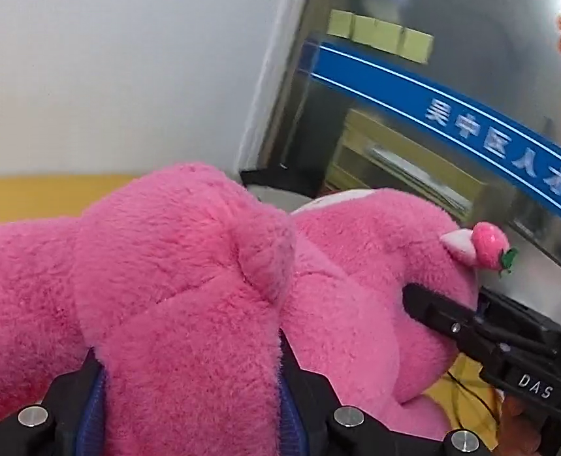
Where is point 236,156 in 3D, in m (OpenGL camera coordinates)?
(-0.114, 0.191, -1.058)

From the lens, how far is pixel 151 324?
10.1 centimetres

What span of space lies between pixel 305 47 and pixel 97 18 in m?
0.517

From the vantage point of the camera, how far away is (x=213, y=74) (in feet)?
2.885

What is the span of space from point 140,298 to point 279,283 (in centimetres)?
3.9

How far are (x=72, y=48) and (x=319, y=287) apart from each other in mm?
759

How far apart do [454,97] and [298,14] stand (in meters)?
0.417

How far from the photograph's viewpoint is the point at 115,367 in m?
0.097

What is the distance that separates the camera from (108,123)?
0.788 meters

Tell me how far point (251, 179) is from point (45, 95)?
0.519 meters

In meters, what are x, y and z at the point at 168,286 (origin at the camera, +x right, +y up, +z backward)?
(-0.030, -0.016, -0.105)

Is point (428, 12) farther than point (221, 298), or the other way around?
point (428, 12)

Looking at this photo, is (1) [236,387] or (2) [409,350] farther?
(2) [409,350]

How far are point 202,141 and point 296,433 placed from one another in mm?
942

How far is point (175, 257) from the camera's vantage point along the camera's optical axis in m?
0.107

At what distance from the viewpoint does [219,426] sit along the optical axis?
9.4cm

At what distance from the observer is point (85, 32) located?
0.650 metres

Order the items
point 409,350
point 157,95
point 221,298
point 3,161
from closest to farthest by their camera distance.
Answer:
point 221,298, point 409,350, point 3,161, point 157,95

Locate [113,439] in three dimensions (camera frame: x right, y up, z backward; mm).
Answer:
(-41, -57, -89)

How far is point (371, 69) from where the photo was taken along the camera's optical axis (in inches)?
35.25

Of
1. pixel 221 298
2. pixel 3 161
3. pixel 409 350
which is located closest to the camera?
pixel 221 298

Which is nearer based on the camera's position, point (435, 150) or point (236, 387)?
point (236, 387)

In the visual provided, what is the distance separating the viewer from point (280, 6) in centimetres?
87.5
